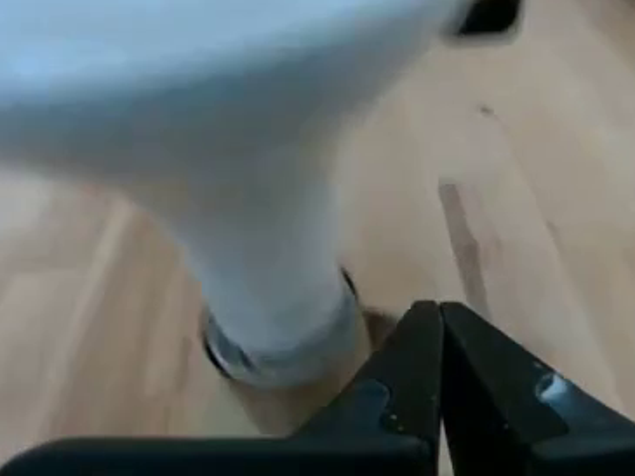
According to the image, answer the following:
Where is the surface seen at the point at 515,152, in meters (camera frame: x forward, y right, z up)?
(0.283, 0.103, 0.045)

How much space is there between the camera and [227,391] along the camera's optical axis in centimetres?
22.2

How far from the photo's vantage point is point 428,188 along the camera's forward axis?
279mm

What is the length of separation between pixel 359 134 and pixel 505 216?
4.22 inches

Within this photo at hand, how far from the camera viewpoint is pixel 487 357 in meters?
0.078

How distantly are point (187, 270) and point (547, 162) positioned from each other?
18.4 centimetres

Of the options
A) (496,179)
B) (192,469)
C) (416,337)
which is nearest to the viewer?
(192,469)

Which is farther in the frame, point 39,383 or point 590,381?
point 39,383

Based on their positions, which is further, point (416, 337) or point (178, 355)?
point (178, 355)

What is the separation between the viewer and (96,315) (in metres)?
0.267

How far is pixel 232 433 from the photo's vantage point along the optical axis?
209 mm

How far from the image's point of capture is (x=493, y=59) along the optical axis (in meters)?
0.352

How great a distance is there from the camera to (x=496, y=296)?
0.732 ft

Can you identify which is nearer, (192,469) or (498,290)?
(192,469)

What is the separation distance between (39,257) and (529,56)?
0.306m

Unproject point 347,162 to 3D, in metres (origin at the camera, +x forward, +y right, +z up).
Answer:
(0.308, 0.017, 0.041)

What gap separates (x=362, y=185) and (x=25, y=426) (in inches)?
7.01

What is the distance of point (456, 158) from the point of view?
289 millimetres

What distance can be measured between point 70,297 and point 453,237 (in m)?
0.180

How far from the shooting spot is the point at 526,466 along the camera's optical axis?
58 mm

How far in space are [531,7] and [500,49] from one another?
6.5 cm

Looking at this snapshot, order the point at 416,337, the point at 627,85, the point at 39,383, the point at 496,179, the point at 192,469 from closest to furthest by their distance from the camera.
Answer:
the point at 192,469
the point at 416,337
the point at 39,383
the point at 496,179
the point at 627,85

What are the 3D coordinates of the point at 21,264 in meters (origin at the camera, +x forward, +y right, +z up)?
(0.305, -0.148, -0.013)
